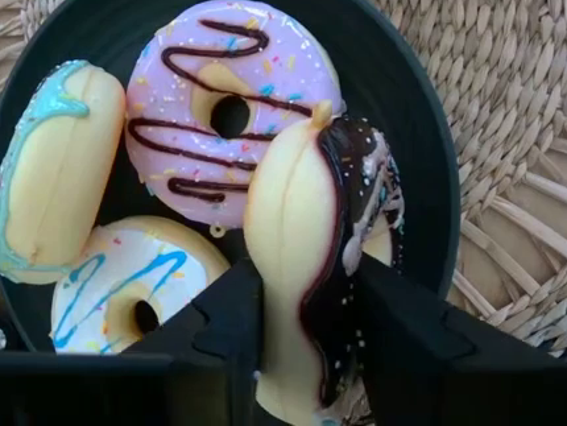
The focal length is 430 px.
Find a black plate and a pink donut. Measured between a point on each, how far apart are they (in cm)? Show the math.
Black plate: pixel (103, 24), depth ~ 18.0 cm
Pink donut: pixel (235, 49), depth ~ 15.1 cm
Gap across the image ~ 6.1 cm
Depth gap = 18.0 - 15.1 = 2.9 cm
Straight-line distance = sqrt(gap across the image**2 + depth gap**2) = sqrt(6.1**2 + 2.9**2) = 6.8 cm
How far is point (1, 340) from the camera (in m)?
0.211
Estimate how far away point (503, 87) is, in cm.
15.8
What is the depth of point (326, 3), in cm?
14.9
